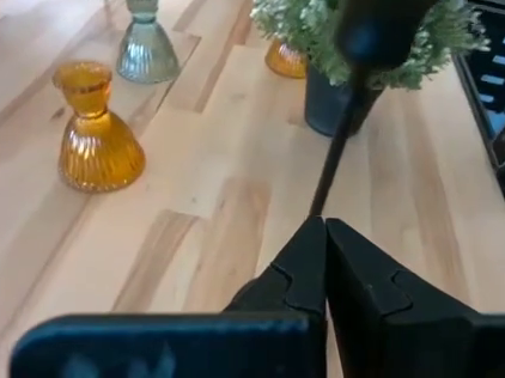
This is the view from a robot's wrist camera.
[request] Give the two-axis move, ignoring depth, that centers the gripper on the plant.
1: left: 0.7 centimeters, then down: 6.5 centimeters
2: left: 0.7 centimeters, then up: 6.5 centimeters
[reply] 2
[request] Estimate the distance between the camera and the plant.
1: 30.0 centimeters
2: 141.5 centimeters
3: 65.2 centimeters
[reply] 1
